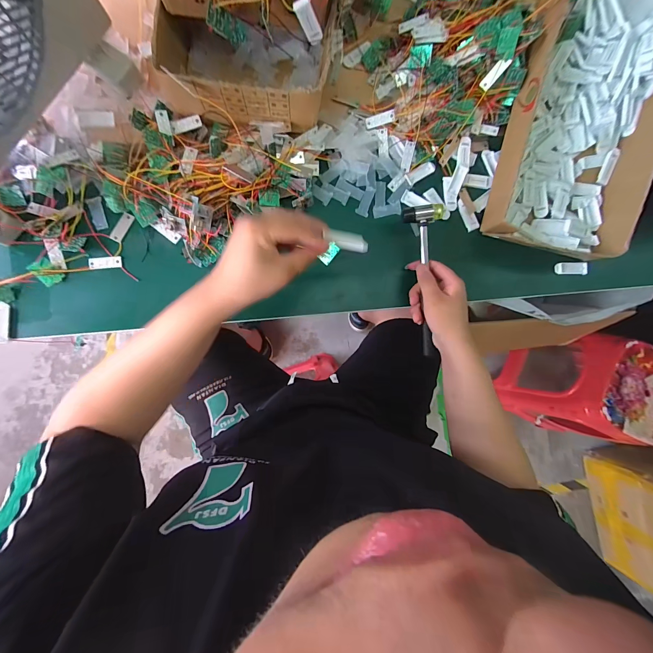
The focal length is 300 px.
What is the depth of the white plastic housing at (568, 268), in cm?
53.1
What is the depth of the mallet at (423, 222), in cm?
47.5
